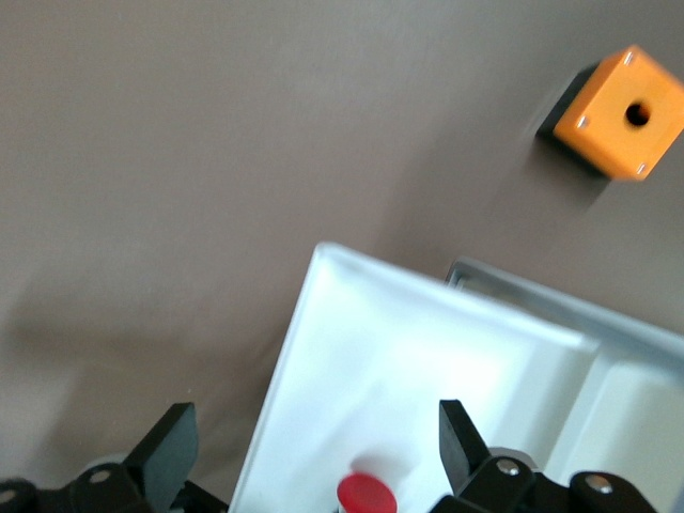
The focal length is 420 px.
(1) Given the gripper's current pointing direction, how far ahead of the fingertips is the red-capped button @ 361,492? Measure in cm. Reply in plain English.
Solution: The approach-axis offset between the TCP and the red-capped button @ 361,492 is 9.9cm.
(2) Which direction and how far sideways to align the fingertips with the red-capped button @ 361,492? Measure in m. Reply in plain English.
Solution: The side offset from the fingertips to the red-capped button @ 361,492 works out to 0.023m to the right.
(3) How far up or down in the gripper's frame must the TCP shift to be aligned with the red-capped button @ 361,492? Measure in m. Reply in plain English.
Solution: The TCP, moving up or down in the gripper's frame to center on the red-capped button @ 361,492, needs to go 0.109m down.
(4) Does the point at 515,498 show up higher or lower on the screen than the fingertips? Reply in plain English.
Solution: In the photo, the point at 515,498 appears lower than the fingertips.
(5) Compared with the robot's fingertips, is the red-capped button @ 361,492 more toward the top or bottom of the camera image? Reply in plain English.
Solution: The red-capped button @ 361,492 is nearer the bottom of the camera image than the robot's fingertips.
